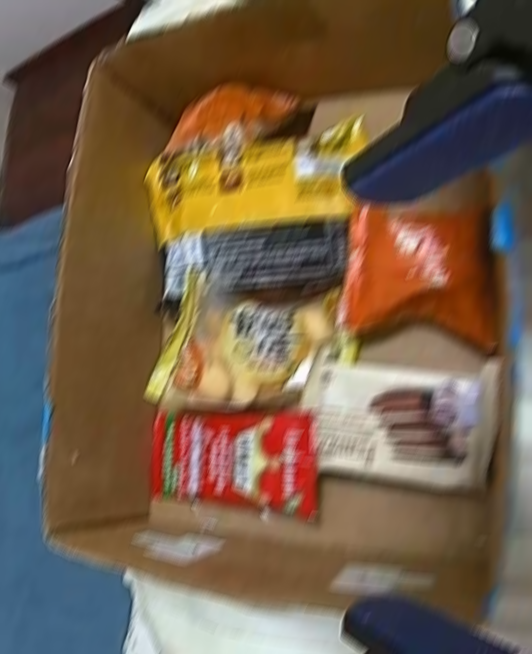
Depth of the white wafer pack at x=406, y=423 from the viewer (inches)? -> approximately 11.1 inches
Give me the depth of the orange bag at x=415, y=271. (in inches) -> approximately 11.9 inches
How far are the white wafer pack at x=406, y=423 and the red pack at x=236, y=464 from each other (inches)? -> approximately 4.1 inches
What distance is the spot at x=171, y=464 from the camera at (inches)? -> approximately 13.8 inches
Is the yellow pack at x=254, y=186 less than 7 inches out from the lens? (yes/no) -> no
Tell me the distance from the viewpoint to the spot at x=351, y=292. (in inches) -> approximately 12.6 inches
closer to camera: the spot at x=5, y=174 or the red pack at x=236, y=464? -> the red pack at x=236, y=464
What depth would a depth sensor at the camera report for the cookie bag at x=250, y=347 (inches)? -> approximately 12.7 inches
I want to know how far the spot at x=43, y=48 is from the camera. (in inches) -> approximately 75.8 inches
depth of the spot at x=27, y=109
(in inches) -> approximately 79.7 inches
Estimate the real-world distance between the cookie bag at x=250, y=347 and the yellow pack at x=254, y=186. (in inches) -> approximately 4.3 inches
